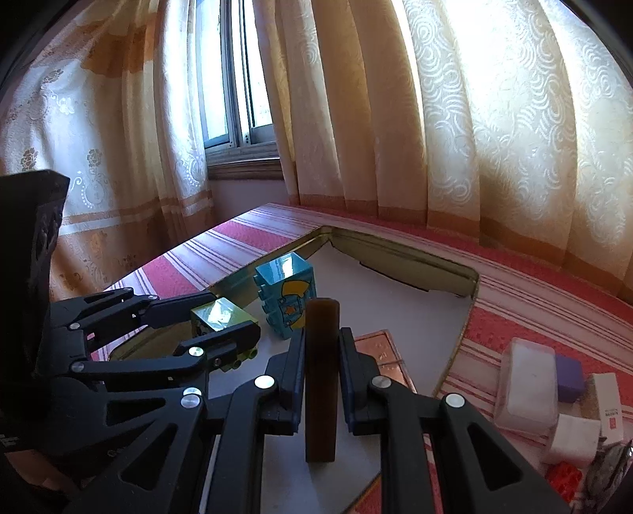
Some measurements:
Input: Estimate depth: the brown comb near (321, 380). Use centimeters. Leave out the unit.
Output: 10.0
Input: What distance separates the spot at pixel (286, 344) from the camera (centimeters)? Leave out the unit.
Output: 20.2
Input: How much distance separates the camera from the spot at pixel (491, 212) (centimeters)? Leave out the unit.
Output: 30.5
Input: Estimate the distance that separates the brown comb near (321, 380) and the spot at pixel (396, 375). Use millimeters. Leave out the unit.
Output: 72
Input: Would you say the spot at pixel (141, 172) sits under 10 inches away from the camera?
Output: No.
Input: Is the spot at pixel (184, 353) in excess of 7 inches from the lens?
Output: No.
